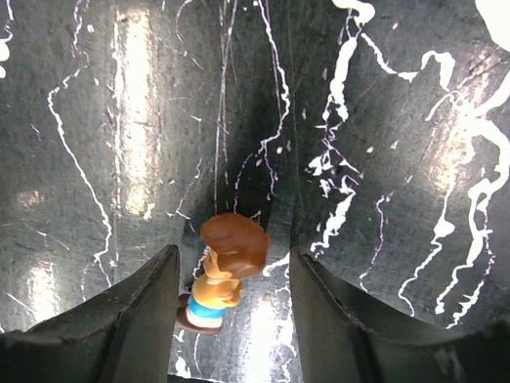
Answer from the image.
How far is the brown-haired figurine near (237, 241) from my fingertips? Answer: 1.7 cm
